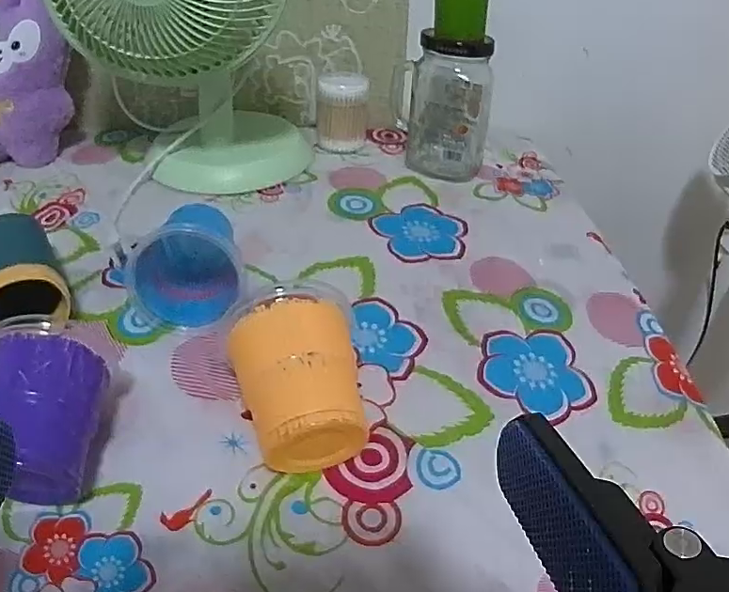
The camera sees the point at (461, 45) at a depth of 49.1 centimetres.
The distance between the lens and the point at (38, 508) is 25.0 centimetres.
By my estimate, the point at (340, 165) is 58.3 centimetres from the camera.
The vector from the point at (134, 566) to the point at (38, 257) has a length of 21.6 centimetres.
